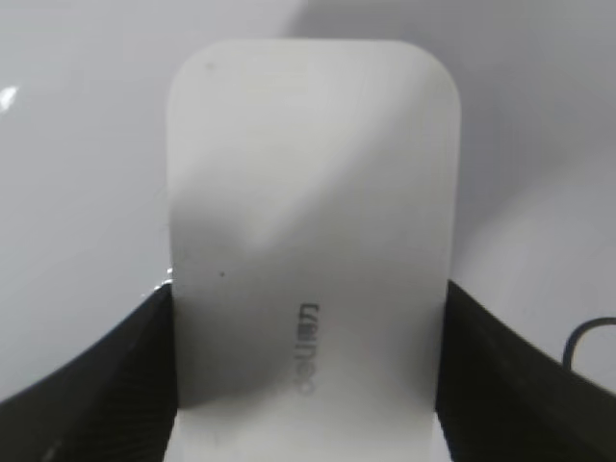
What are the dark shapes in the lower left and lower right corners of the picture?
They appear to be the fingers of the gripper.
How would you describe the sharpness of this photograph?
Soft and somewhat blurry
How far is the spot at [391, 118] from me, looking through this camera? (in centimetres)
About 9.9 cm.
When you look at this photo, can you tell me which of the two, the spot at [59, 300] or the spot at [208, 218], is positioned farther away from the camera that took it?
The spot at [59, 300].
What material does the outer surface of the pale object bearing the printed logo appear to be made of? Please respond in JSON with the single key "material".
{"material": "plastic"}
How much distance separates the camera from the spot at [80, 132]? (in centimetres)
About 18.2 cm.
I need to know: is the white block near [310, 241] over 20 cm from the camera?
No.
